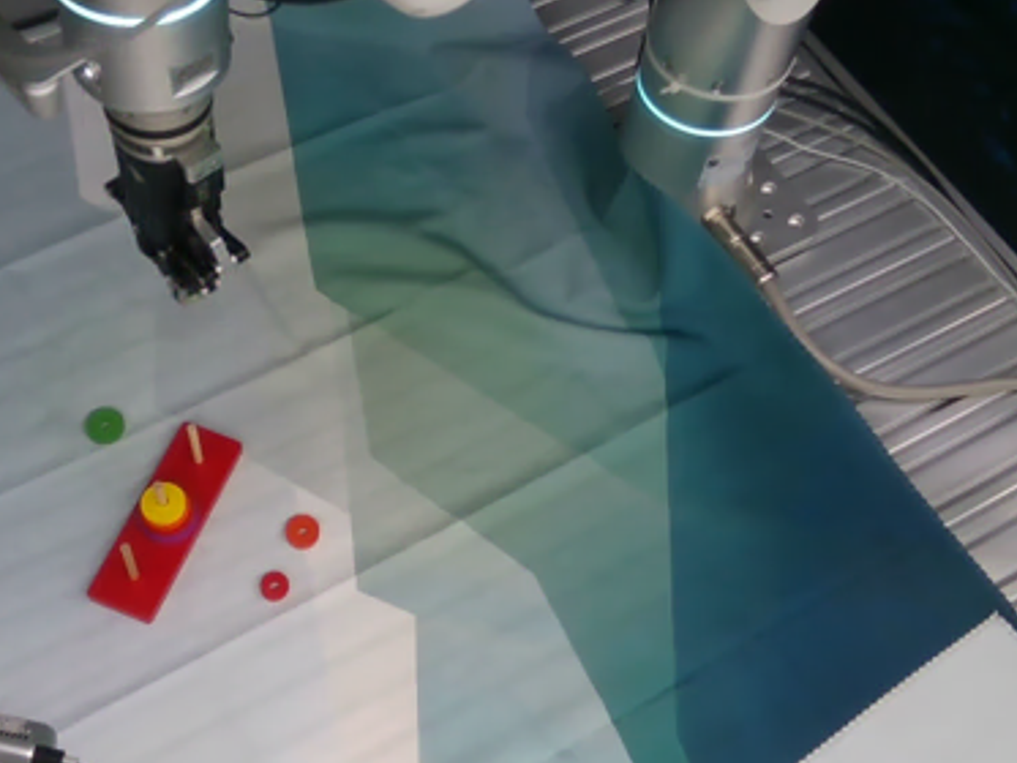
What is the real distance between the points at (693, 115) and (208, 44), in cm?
50.1
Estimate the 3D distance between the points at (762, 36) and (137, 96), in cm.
51.8
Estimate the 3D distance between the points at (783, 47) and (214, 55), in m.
0.507
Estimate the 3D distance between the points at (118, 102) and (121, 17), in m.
0.068
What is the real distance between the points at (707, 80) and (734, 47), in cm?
4.1
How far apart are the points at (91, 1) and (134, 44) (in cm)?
3.8
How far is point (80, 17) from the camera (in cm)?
70.3
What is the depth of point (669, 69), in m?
1.050
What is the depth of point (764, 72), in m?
1.026
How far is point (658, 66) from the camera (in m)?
1.061
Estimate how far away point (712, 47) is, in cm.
100.4
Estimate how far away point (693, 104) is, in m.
1.060
